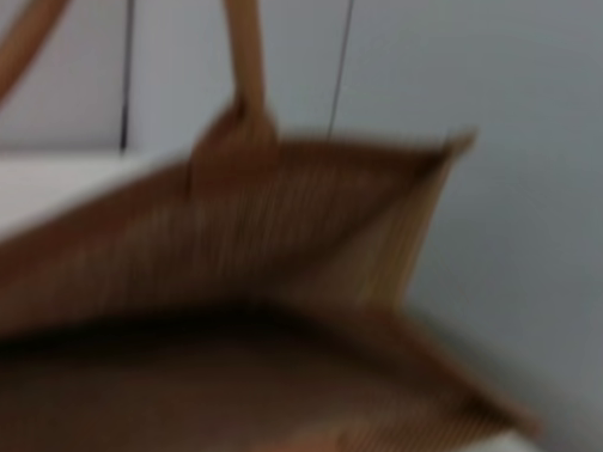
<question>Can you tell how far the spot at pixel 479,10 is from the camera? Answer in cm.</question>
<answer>44.8 cm</answer>
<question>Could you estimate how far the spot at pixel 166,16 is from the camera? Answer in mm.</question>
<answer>773 mm</answer>
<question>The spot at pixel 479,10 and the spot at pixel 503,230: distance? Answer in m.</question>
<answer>0.135 m</answer>
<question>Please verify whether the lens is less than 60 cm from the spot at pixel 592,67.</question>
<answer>yep</answer>
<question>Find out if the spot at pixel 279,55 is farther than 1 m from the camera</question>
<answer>nope</answer>
